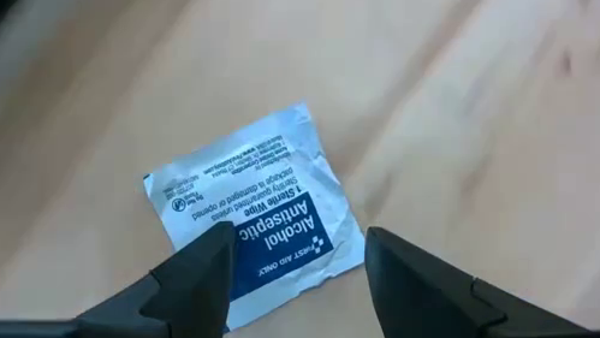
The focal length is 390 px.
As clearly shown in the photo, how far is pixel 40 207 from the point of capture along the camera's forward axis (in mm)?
84

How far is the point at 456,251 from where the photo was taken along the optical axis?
0.359 ft

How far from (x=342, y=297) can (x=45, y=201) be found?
7.7cm

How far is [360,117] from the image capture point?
0.329 feet

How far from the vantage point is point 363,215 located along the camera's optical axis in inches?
4.04

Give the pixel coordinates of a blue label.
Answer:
(250, 217)

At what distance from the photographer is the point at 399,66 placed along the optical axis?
102mm

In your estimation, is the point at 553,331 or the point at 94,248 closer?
the point at 553,331

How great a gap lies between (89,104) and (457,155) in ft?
0.305

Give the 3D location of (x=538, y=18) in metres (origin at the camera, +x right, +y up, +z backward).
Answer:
(0.063, 0.040, -0.110)

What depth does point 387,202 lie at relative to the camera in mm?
104

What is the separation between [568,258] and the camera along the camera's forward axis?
11.8 cm

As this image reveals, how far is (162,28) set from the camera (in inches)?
3.47

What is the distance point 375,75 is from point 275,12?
0.029 meters

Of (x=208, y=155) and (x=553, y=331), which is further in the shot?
(x=208, y=155)

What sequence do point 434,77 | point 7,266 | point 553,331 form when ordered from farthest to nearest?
1. point 434,77
2. point 7,266
3. point 553,331

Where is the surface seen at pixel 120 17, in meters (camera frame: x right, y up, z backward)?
(-0.041, 0.034, -0.086)
